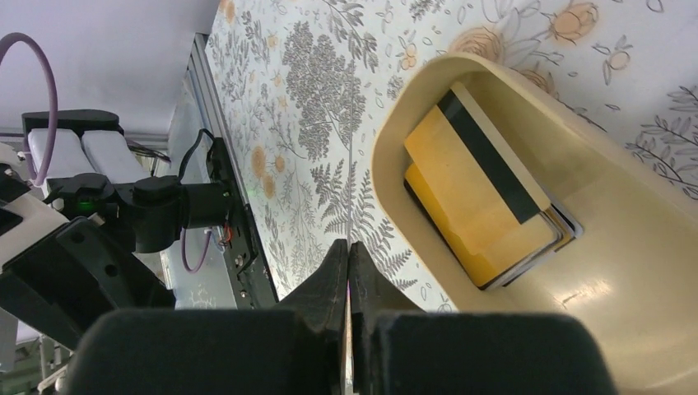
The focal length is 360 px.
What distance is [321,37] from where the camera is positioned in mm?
328

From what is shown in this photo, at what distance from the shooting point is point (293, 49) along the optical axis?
366mm

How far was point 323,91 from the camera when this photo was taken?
331 mm

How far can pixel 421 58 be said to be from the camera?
24.3 cm

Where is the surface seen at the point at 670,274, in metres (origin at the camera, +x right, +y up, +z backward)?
(0.135, -0.031, -0.150)

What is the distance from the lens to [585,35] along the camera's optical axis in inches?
6.62

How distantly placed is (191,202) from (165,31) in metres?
0.31

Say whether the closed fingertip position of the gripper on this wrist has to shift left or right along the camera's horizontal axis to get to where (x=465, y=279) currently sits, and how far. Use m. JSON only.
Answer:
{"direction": "right", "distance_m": 0.065}

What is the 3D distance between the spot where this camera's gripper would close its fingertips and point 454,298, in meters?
0.07

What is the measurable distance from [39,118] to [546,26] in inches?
24.93

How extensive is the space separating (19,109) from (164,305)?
1.831 feet

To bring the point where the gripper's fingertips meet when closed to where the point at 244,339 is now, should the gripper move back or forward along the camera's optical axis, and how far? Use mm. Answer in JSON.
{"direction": "back", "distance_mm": 118}

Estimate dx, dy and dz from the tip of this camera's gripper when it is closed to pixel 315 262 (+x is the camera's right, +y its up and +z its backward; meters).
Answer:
(-0.036, -0.043, -0.211)

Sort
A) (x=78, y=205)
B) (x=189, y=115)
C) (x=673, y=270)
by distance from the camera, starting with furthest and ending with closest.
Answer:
(x=189, y=115) → (x=78, y=205) → (x=673, y=270)

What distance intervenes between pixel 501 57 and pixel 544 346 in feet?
0.67

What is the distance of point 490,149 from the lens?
18.8 centimetres

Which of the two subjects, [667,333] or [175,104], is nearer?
[667,333]

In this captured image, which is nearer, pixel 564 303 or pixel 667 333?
pixel 667 333

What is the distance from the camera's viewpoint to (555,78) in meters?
0.18

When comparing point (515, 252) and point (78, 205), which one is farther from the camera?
point (78, 205)

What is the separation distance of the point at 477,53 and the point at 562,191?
95mm

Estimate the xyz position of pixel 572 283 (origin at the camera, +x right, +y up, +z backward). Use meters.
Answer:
(0.111, -0.041, -0.178)

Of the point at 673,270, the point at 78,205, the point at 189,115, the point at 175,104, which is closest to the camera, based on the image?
the point at 673,270

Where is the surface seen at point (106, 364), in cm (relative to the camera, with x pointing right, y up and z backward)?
(-2.1, -1.4, -3.0)

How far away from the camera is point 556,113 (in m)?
0.14

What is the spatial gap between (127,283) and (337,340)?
0.931 ft

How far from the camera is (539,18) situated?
183 mm
